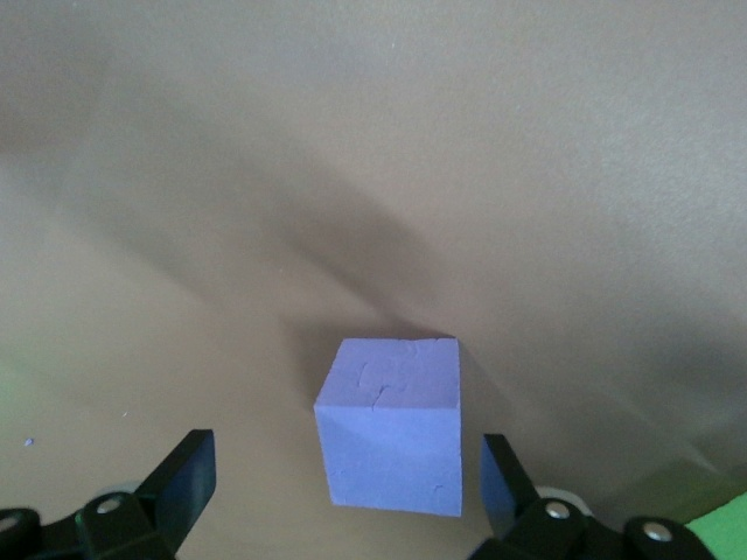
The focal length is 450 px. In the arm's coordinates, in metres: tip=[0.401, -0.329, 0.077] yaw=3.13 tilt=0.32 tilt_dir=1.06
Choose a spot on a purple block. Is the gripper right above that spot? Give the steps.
Purple block: at (388, 411)
Going straight down, the gripper lands at: (363, 406)
Error right in the picture: about 0.011 m
Error up in the picture: about 0.001 m
Picture right, in the arm's axes = (cos(yaw), sin(yaw)) = (cos(3.13), sin(3.13)) = (-1.000, 0.012)
Picture up, in the arm's axes = (-sin(yaw), cos(yaw)) = (-0.012, -1.000)
Move = error right * picture right + error up * picture up = 0.011 * (-1.000, 0.012) + 0.001 * (-0.012, -1.000) = (-0.011, -0.001) m
Goal = tip + move = (0.401, -0.329) + (-0.011, -0.001) = (0.390, -0.330) m
Distance to move = sqrt((-0.011)^2 + (-0.001)^2) = 0.011 m
Lined up (within 0.02 m)? 0.011 < 0.02, so yes
